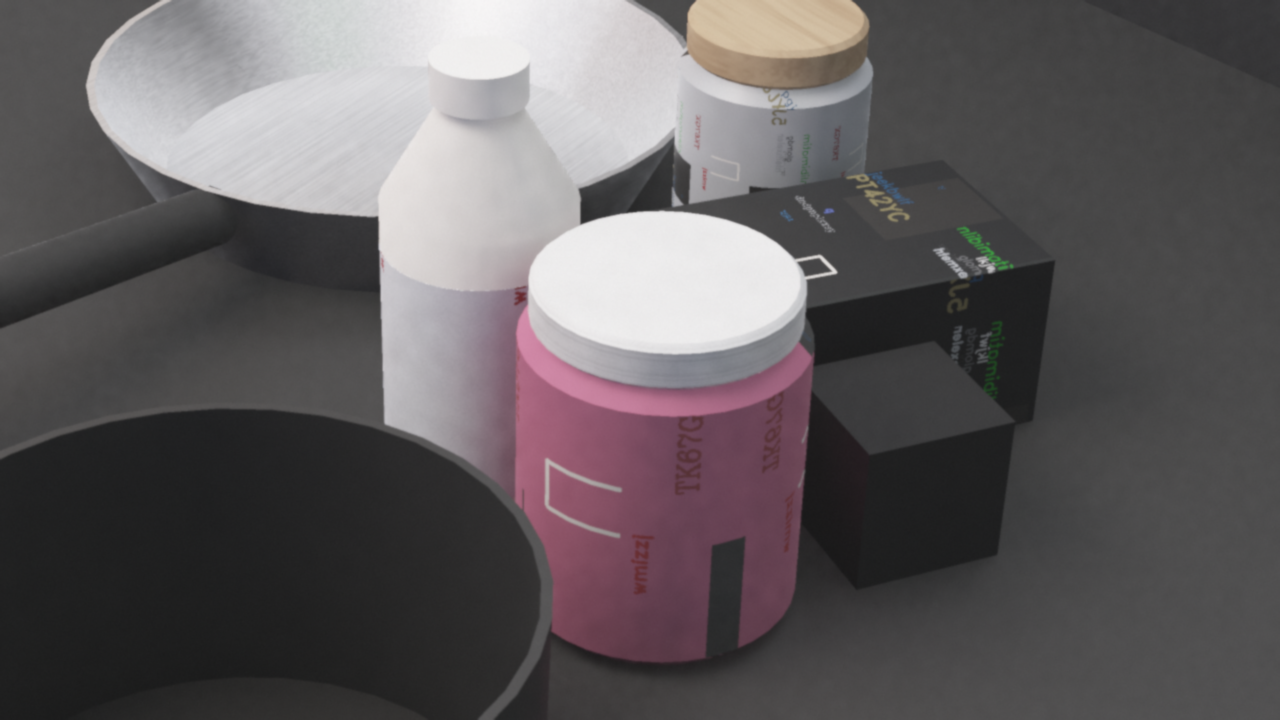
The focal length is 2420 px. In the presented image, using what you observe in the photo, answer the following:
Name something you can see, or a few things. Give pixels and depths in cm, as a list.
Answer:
- pan (332, 128): 100.0 cm
- cube (903, 465): 73.1 cm

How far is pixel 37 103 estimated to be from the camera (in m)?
1.020

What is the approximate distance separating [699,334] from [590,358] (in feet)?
0.101

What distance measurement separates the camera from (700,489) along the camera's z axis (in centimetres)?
67.7

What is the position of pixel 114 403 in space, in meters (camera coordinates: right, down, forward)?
(-0.180, 0.015, 0.826)

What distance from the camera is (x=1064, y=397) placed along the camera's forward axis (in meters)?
0.849

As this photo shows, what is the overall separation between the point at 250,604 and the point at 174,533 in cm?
3.2

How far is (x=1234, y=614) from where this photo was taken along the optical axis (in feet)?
2.447

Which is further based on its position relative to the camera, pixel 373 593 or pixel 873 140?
pixel 873 140

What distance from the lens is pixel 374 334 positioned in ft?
2.855

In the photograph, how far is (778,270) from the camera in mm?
692

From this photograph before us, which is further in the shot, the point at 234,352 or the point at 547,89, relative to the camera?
the point at 547,89

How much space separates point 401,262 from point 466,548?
11.6cm

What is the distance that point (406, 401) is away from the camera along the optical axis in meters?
0.750

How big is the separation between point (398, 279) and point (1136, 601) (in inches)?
9.77

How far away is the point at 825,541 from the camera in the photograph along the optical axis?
76.5 centimetres

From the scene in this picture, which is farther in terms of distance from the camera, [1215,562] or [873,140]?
[873,140]

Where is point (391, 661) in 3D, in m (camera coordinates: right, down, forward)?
(-0.070, 0.085, 0.684)
